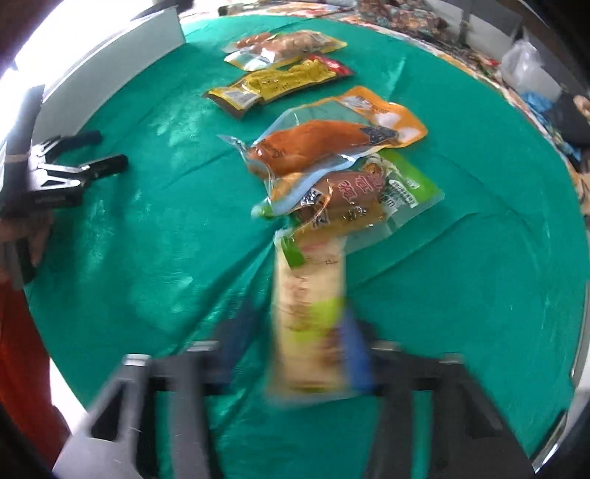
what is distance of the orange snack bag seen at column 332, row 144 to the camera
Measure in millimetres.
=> 148 mm.
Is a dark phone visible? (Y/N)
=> N.
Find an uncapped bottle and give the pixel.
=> Uncapped bottle not found.
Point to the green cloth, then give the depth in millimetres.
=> column 148, row 221, 147 mm
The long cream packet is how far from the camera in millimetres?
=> 112 mm.
